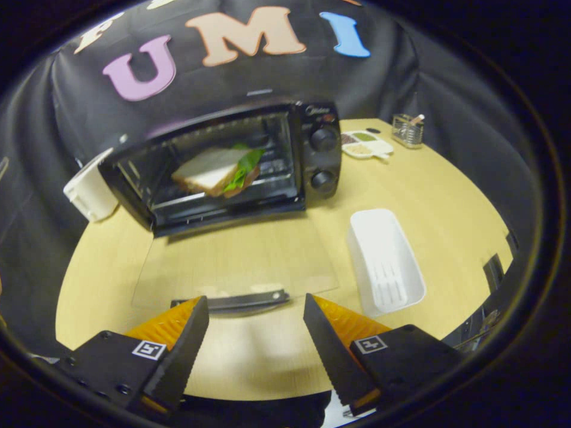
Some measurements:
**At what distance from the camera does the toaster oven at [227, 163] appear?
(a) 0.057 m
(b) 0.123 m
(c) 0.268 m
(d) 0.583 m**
(c) 0.268 m

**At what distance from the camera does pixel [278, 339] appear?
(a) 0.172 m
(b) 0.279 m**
(a) 0.172 m

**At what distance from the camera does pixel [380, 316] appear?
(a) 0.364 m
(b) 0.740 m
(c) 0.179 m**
(c) 0.179 m

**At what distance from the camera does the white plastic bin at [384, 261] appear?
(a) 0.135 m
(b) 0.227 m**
(b) 0.227 m

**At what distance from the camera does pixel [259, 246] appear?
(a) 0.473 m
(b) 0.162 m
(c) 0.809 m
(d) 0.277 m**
(d) 0.277 m

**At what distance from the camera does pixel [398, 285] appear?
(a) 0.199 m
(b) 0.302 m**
(a) 0.199 m

